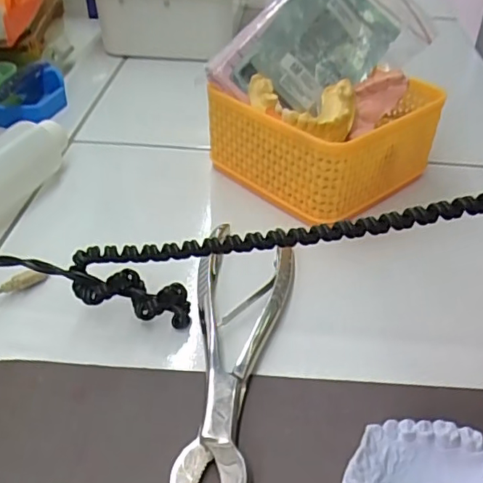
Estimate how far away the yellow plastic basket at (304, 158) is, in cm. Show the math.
Edge pixels: (210, 153), (432, 148)
Physical size ≈ 16.6 cm
Size in the image = sqrt((432 - 210)^2 + (153 - 148)^2) = 222 px
Focal length ≈ 550 px
Distance from the camera = focal length * physical size / size in the image = 550 * 16.6 / 222 = 41.1 cm
